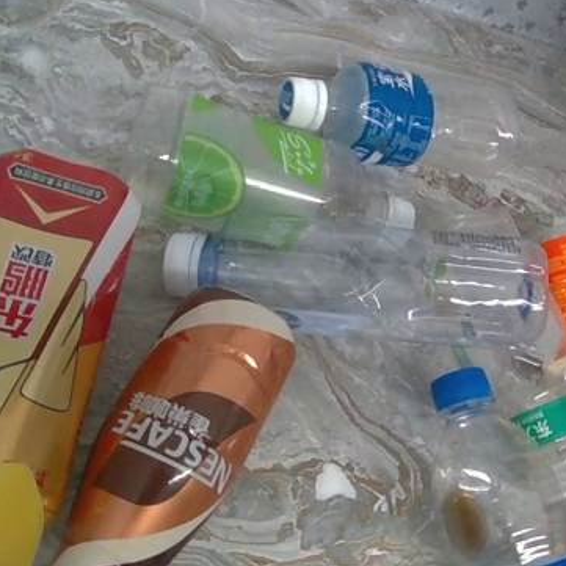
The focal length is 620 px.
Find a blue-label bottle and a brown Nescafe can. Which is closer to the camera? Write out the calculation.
Blue-label bottle: pixel (394, 116), depth ~ 37.3 cm
Brown Nescafe can: pixel (166, 463), depth ~ 22.1 cm
Comparison: 22.1 < 37.3
Answer: brown Nescafe can
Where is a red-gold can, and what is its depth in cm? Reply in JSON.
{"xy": [2, 322], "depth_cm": 21.4}
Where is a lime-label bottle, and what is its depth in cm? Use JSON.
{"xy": [245, 181], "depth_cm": 30.3}
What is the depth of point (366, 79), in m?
0.37
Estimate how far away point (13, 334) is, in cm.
21.4
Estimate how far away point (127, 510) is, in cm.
21.5
